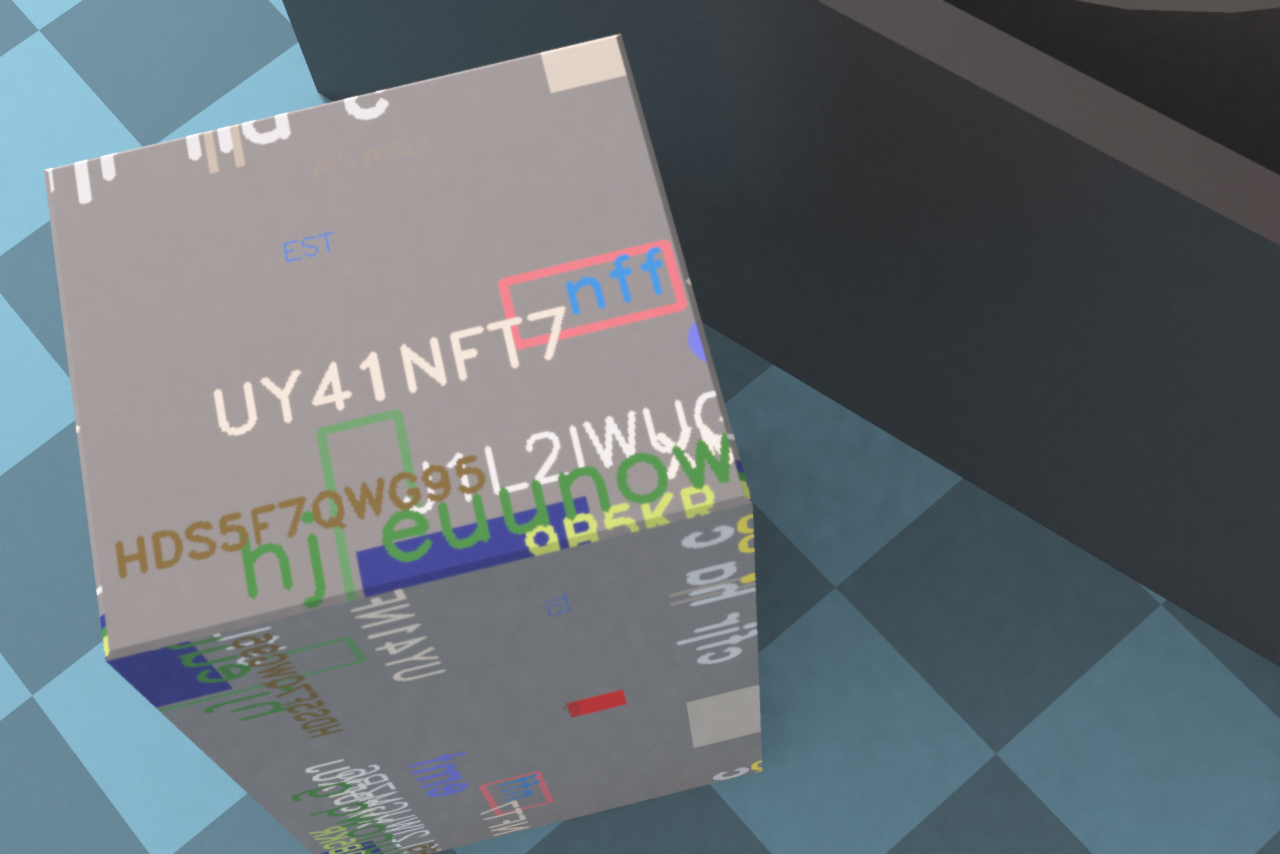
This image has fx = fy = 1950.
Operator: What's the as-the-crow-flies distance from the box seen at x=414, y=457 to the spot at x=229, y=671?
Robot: 0.035 m
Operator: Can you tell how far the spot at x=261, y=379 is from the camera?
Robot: 0.232 m
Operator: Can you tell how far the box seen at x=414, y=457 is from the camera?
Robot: 0.227 m
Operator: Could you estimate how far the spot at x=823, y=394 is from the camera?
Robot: 0.366 m
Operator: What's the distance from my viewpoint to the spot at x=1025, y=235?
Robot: 0.274 m
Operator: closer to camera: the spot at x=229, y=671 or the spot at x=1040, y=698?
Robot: the spot at x=229, y=671
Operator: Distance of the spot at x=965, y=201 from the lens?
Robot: 0.277 m
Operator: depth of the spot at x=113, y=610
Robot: 0.221 m
